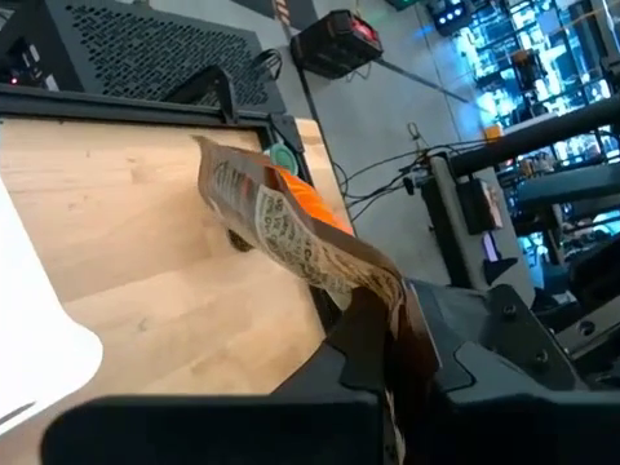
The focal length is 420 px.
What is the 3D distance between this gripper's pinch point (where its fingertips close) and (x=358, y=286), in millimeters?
10

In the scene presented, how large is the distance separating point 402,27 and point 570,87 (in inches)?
72.41

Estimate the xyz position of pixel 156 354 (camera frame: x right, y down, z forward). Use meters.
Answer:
(-0.144, 0.115, 0.402)

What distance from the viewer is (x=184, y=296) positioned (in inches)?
17.52

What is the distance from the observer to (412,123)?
12.627 feet

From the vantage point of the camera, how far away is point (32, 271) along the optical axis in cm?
29.0

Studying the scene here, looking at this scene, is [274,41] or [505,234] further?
[274,41]

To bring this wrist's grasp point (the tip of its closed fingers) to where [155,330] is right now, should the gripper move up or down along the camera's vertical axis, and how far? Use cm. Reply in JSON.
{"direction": "down", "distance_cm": 7.3}

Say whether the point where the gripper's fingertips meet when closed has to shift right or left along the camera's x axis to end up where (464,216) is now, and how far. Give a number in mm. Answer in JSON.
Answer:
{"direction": "right", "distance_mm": 323}

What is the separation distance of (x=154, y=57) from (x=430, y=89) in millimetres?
4355

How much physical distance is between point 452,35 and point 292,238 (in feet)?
17.643

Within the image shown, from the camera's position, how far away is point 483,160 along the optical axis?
0.894m

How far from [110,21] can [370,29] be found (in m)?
2.200

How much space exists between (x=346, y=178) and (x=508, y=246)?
1634 mm

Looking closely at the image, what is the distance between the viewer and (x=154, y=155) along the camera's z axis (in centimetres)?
46.4

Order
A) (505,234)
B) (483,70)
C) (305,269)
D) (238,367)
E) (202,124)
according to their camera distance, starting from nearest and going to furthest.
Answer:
(305,269)
(238,367)
(202,124)
(505,234)
(483,70)

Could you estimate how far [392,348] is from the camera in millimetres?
81

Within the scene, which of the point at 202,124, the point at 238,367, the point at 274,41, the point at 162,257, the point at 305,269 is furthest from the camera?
the point at 274,41

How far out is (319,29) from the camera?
2.397 meters

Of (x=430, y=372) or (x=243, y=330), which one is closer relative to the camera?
(x=430, y=372)

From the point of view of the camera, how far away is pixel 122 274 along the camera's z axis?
397mm

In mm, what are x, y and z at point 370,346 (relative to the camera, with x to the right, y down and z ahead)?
(10, 19, 70)

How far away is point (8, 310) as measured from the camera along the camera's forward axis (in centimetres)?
31.8

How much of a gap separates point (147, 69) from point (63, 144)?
532 millimetres

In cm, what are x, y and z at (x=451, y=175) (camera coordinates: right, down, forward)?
(31.6, -12.8, 91.7)

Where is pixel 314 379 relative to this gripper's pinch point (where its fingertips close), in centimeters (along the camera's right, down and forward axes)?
(-1.6, 0.1, -4.8)

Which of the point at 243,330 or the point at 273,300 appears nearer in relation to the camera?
the point at 243,330
